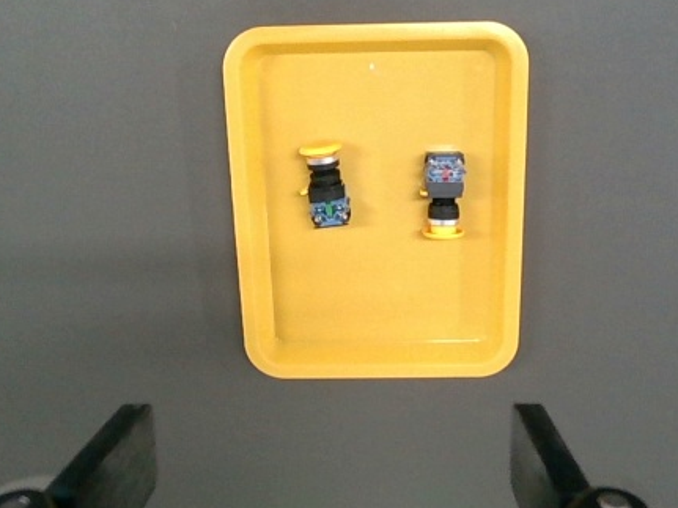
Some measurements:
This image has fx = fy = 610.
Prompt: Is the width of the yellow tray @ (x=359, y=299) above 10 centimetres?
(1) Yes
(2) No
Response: (1) Yes

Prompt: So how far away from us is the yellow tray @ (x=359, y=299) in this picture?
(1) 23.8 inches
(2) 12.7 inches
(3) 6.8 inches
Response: (1) 23.8 inches

